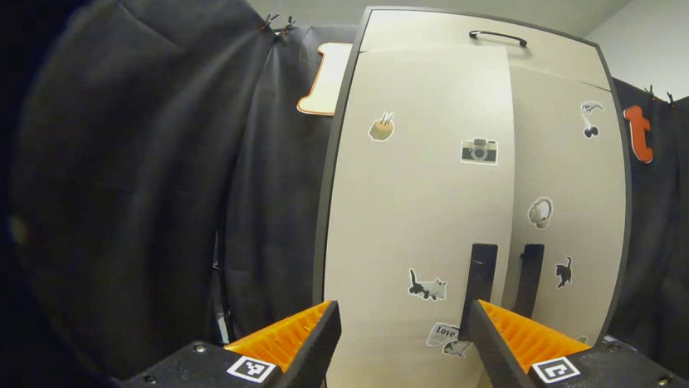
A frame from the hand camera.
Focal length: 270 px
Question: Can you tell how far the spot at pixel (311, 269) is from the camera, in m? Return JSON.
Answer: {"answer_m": 0.768}

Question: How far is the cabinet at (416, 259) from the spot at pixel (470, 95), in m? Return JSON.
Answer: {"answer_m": 0.248}

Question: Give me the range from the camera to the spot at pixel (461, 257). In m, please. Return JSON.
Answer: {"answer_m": 0.274}

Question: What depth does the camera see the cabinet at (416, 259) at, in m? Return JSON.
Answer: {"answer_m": 0.294}

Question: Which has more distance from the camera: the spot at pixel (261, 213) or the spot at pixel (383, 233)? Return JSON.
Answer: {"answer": "spot at pixel (261, 213)"}

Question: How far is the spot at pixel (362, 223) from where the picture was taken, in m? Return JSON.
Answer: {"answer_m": 0.328}

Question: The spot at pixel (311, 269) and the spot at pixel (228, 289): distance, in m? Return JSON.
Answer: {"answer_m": 0.295}

